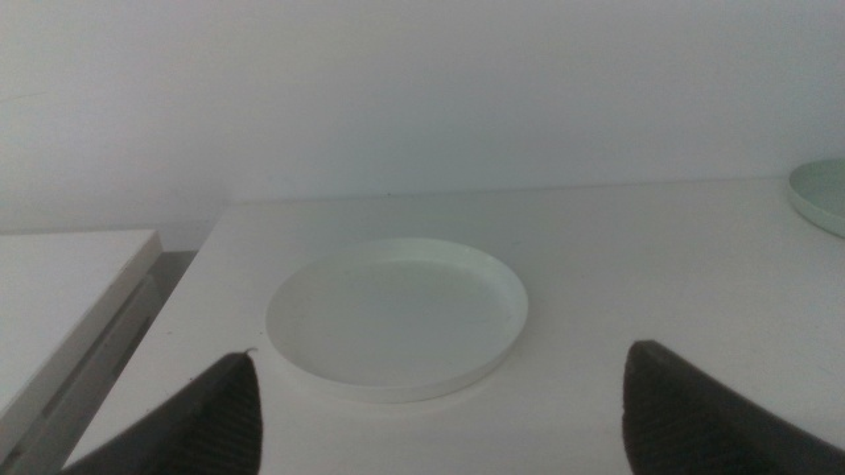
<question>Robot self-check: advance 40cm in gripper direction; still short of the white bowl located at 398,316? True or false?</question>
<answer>false</answer>
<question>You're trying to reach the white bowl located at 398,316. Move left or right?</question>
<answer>left</answer>
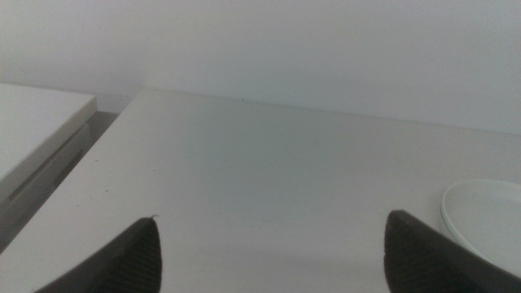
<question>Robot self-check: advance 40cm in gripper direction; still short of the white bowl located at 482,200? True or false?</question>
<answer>false</answer>
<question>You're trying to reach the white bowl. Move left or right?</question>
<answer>right</answer>
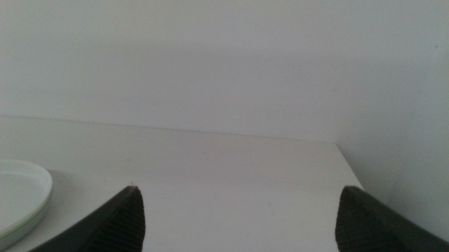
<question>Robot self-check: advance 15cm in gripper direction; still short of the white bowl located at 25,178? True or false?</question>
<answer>true</answer>
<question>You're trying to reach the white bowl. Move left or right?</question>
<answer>left</answer>
